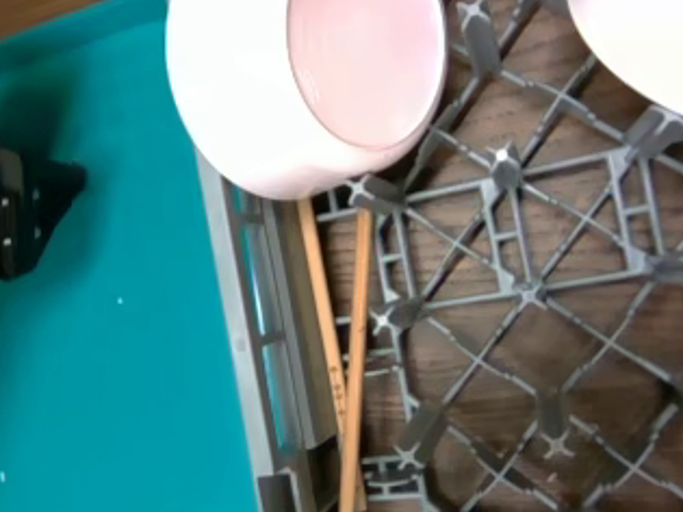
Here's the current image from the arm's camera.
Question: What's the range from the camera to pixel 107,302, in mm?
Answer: about 407 millimeters

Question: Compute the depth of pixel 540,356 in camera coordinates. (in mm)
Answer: about 344 millimeters

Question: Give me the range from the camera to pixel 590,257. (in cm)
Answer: about 34.0 centimeters

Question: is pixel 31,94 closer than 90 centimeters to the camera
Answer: yes

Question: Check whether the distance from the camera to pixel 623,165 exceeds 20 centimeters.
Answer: yes

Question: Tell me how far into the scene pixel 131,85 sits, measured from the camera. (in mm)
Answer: about 404 millimeters

